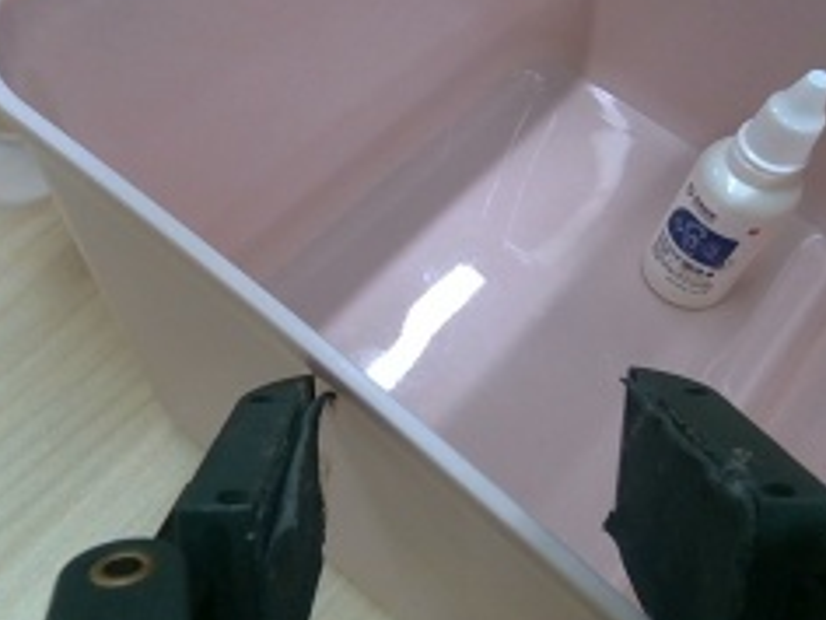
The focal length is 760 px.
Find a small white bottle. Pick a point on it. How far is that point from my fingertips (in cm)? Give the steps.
Where the fingertips would meet: at (477, 429), depth ≈ 11.4 cm
Small white bottle: at (743, 183), depth ≈ 20.8 cm
Ahead = object depth - fingertip depth = 20.8 - 11.4 = 9.4 cm
Right of the fingertips ≈ 8.1 cm
Down from the fingertips ≈ -6.1 cm
Distance = √(ahead² + right² + down²) = √(9.4² + 8.1² + (-6.1)²) = 13.8 cm
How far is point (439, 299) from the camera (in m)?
0.25
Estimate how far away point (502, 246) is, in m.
0.26
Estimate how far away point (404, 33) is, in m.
0.23
